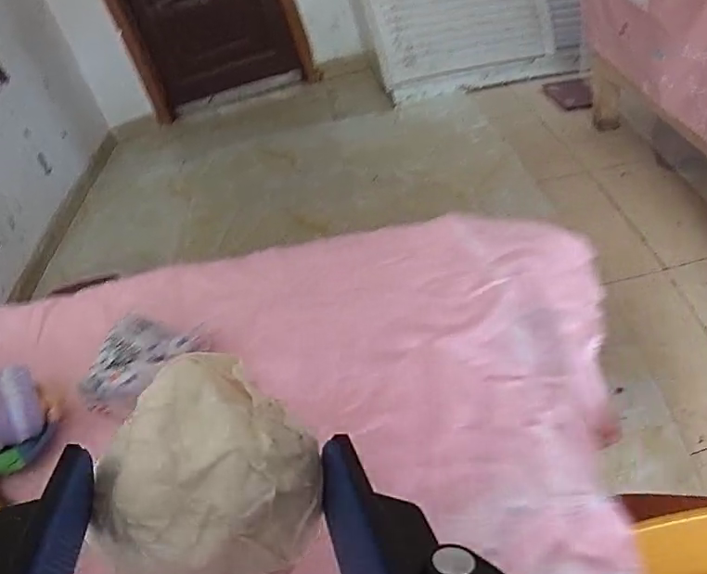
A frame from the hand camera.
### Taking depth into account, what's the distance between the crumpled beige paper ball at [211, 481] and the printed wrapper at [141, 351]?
165 millimetres

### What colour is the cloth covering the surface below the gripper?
The cloth is pink.

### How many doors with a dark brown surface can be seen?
There is one dark brown door.

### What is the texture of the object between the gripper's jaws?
It looks crumpled and wrinkled.

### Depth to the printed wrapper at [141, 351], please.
252 millimetres

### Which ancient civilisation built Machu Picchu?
Machu Picchu was built by the Inca civilisation in the 15th century.

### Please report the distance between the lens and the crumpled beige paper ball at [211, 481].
105 millimetres

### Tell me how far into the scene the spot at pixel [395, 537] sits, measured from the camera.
90 millimetres

